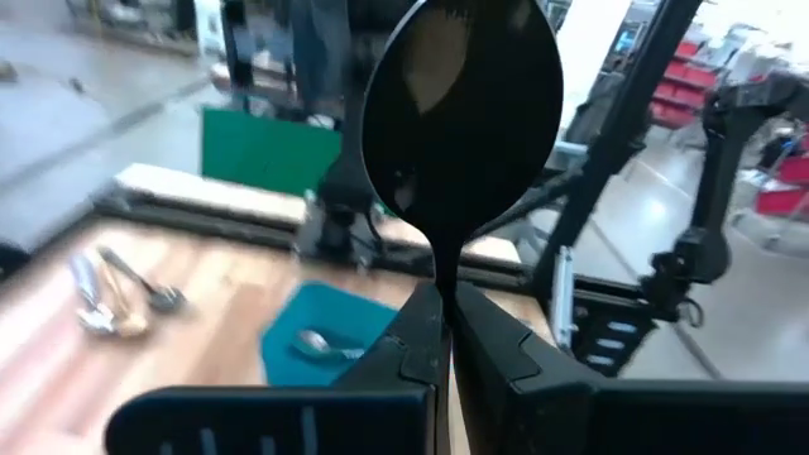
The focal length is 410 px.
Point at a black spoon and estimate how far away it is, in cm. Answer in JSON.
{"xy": [462, 113], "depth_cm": 9.4}
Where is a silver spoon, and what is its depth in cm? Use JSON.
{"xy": [167, 298], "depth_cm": 52.0}
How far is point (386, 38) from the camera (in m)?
0.237
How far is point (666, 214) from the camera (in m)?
3.869
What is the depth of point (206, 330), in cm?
50.5
